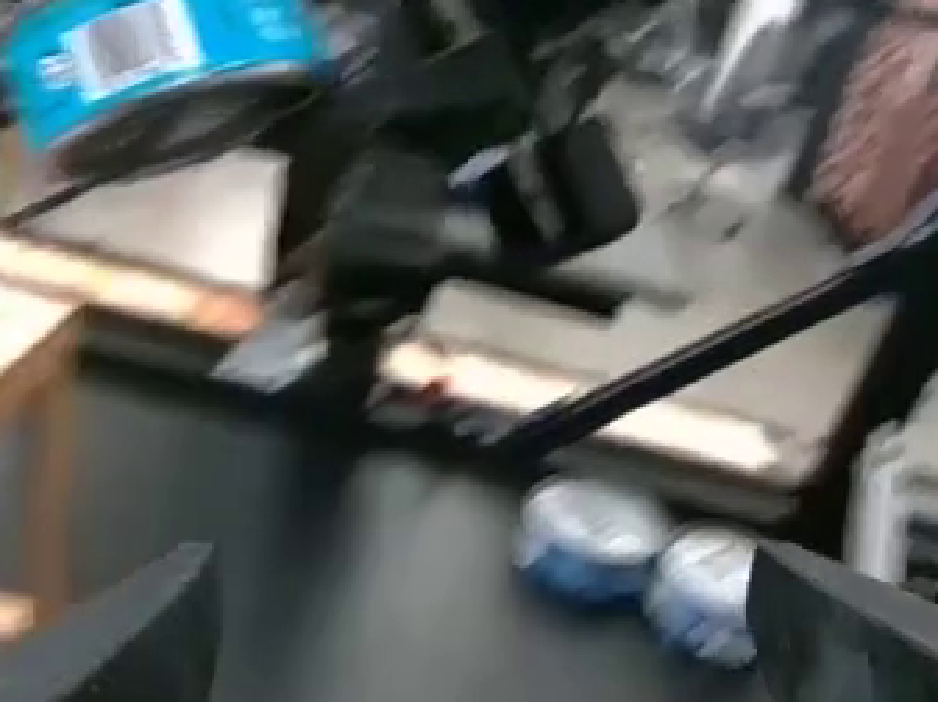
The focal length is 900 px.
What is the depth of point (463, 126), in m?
0.289
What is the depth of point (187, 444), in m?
0.585
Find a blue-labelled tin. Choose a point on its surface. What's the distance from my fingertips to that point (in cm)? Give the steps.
Where the fingertips would meet: pixel (492, 581), depth ≈ 11.0 cm
Blue-labelled tin: pixel (162, 51), depth ≈ 23.1 cm
Forward = object depth - fingertip depth = 23.1 - 11.0 = 12.1 cm
Right of the fingertips ≈ -7.3 cm
Down from the fingertips ≈ -11.5 cm
Straight-line distance = sqrt(forward^2 + right^2 + down^2) = sqrt(12.1^2 + (-7.3)^2 + (-11.5)^2) = 18.2 cm
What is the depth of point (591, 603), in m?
0.536
